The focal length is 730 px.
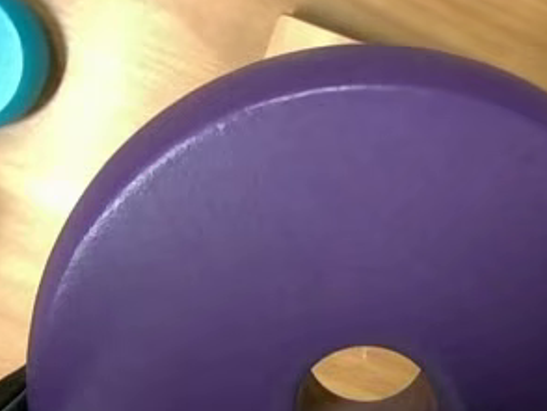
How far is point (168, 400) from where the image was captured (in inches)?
3.09

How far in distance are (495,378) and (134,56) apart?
26.1 centimetres

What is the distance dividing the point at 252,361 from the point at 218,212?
0.64 inches

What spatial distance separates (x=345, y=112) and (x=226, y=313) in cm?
2.4

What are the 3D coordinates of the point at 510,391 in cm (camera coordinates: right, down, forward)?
(2.5, 1.9, 7.5)

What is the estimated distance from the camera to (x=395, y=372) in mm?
332

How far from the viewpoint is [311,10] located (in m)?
0.294

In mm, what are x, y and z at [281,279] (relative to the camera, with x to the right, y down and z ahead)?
(1, 7, 73)

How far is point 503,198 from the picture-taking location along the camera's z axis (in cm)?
6.8

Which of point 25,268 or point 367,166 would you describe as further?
point 25,268

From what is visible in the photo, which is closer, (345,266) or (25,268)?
(345,266)

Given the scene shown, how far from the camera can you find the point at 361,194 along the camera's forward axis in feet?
0.227

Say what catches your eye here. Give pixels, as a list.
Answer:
- purple ring (367, 153)

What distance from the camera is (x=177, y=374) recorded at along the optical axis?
78mm

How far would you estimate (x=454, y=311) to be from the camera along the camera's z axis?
72 millimetres

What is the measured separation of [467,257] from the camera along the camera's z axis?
0.230 ft
